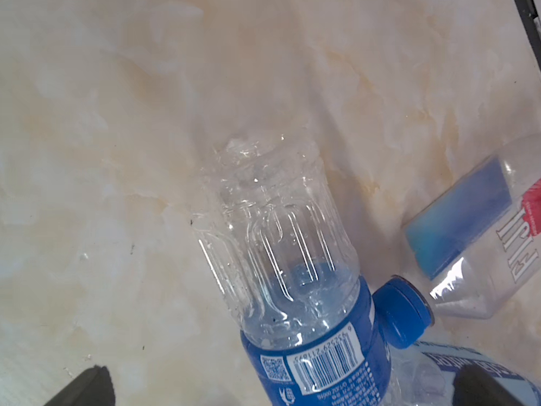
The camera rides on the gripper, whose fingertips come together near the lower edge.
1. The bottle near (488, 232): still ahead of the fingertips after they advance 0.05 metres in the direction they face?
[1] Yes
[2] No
1
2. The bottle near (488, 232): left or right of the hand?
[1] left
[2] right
2
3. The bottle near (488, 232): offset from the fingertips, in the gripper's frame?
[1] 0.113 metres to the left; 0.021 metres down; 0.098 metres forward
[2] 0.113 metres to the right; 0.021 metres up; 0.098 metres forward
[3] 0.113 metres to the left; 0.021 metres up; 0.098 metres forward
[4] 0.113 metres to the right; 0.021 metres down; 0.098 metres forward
4
